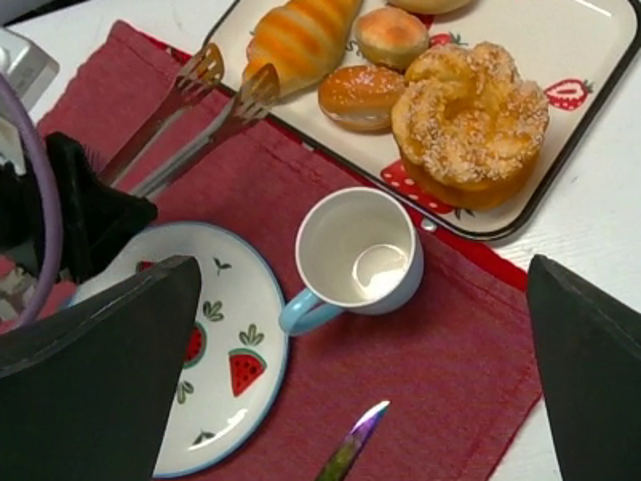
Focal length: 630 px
Is the cup sitting left or right of the fingertips?
=> Left
Distance from the jaw tips to the cup along the approach axis?
=> About 204 mm
